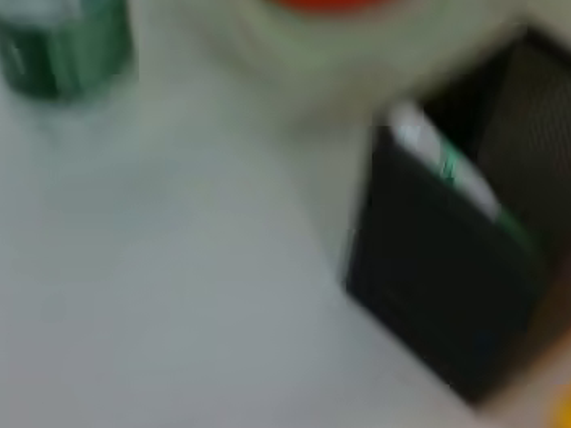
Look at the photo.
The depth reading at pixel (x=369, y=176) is 31.8 cm.
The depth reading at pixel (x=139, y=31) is 48.9 cm.
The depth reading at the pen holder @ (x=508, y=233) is 28.3 cm.
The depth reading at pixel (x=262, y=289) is 40.0 cm.
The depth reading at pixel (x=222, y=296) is 39.8 cm.
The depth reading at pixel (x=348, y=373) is 37.9 cm.
